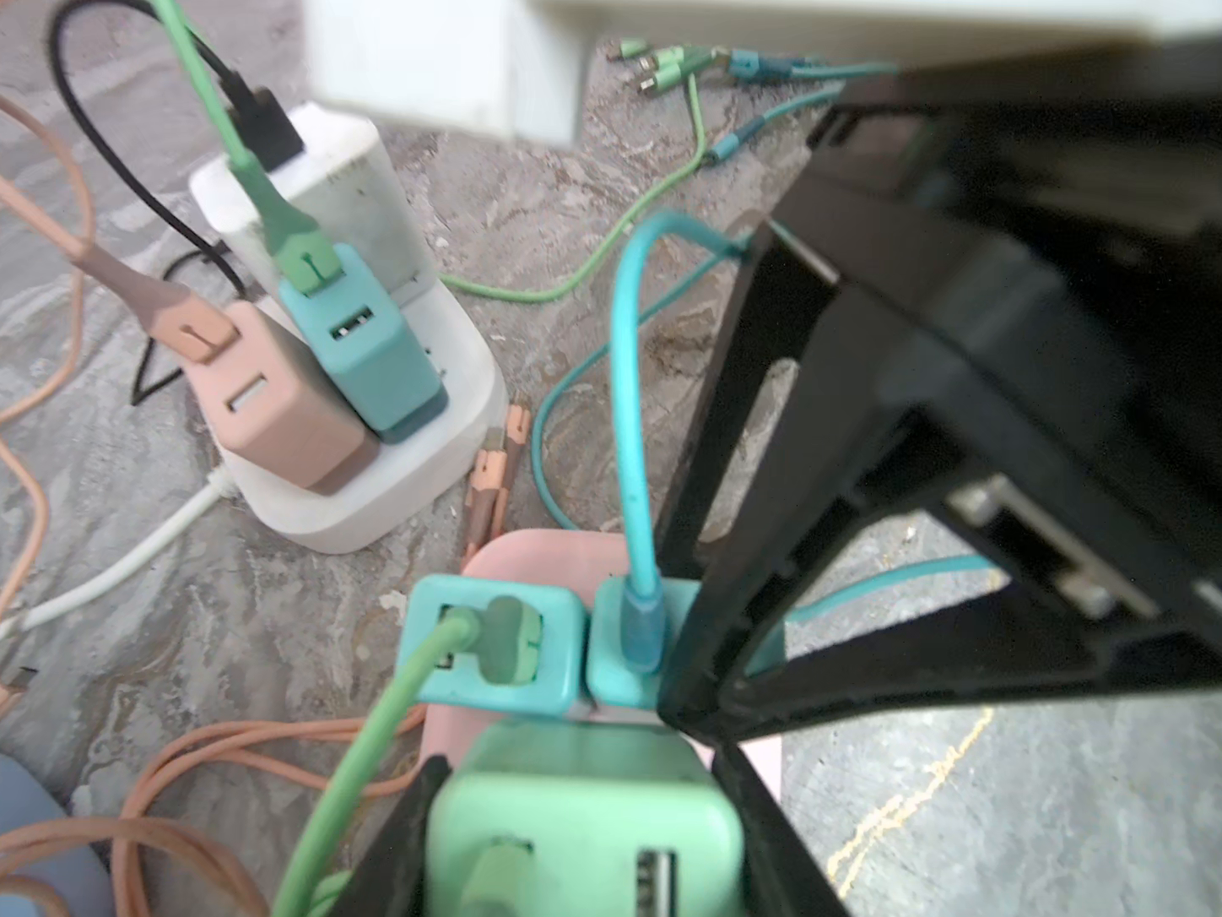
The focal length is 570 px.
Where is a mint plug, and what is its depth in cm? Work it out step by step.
Position in the image: (574, 839)
Opposite edges: (427, 832), (742, 832)
Apparent size = 742 − 427 = 315 px
Real size ≈ 4.0 cm
Distance from the camera = focal length × real size / apparent size = 570 × 4.0 / 315 = 7.2 cm
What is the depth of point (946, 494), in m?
0.063
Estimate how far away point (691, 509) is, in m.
0.131
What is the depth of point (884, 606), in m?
0.191
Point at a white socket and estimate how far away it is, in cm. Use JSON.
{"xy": [392, 480], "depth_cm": 19.2}
